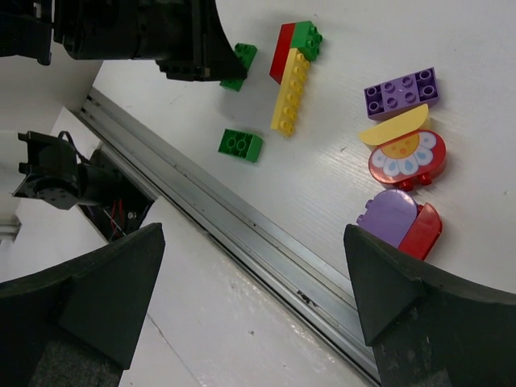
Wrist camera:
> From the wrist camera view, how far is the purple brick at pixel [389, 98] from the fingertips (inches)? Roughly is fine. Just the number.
9
